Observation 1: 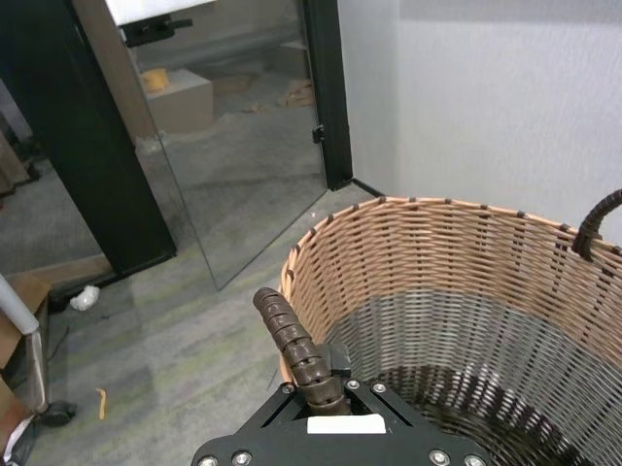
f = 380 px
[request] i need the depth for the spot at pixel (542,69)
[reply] The camera is 104 centimeters from the spot at pixel (542,69).
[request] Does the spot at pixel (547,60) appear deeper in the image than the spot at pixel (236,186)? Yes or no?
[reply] no
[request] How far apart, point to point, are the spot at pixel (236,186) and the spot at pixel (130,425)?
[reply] Roughly 94 centimeters in a straight line.
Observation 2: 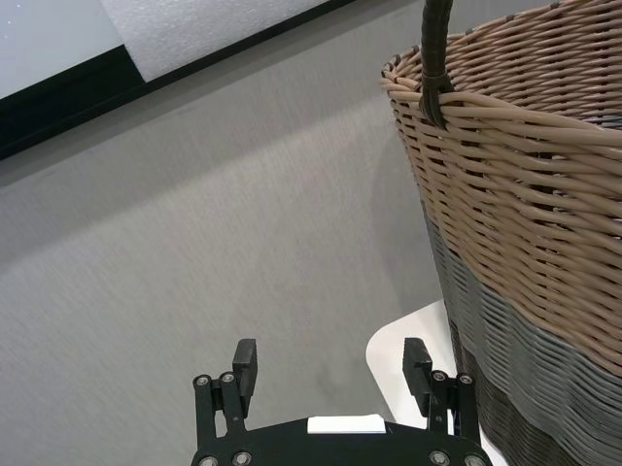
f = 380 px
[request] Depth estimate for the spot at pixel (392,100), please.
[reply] Looks like 27 centimeters.
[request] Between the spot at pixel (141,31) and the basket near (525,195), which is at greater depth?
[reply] It would be the spot at pixel (141,31).
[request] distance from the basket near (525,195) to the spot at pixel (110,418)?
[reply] Looks like 75 centimeters.
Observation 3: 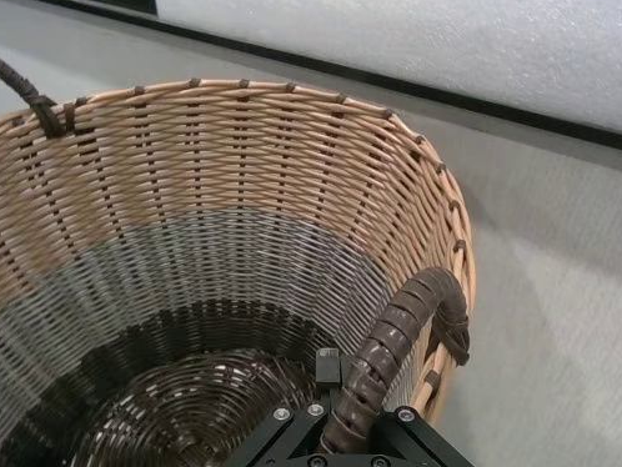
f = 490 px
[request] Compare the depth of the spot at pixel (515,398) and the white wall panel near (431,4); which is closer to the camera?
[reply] The white wall panel near (431,4) is closer.
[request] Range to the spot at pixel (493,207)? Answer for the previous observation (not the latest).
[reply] About 21 centimeters.
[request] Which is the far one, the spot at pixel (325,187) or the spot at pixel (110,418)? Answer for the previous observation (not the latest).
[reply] The spot at pixel (110,418) is more distant.
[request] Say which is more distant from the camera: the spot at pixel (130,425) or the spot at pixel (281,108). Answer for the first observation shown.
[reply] the spot at pixel (281,108)
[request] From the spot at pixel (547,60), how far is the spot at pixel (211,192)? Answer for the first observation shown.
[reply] Just about 117 centimeters.
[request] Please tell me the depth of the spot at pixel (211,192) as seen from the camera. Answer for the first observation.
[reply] About 149 centimeters from the camera.
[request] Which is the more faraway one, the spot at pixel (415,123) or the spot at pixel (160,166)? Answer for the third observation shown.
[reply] Farther: the spot at pixel (415,123)
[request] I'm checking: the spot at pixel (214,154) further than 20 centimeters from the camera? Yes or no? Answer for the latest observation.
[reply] yes
